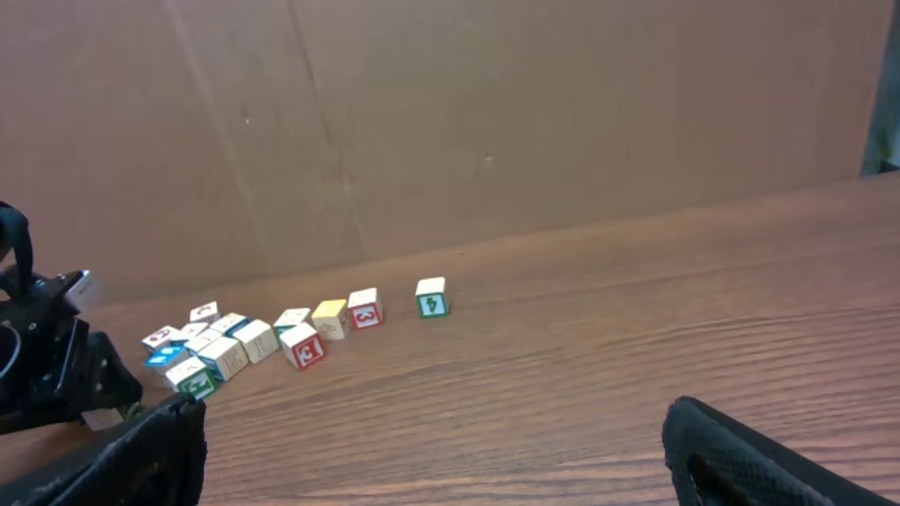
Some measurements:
To be level with the green-faced cube at pixel (x=432, y=302), the gripper must still advance 34.0 centimetres.
The green-faced cube at pixel (x=432, y=302) is positioned to the gripper's left.
The gap from the gripper tips to the butterfly cube at pixel (x=301, y=339) is around 37.3 centimetres.
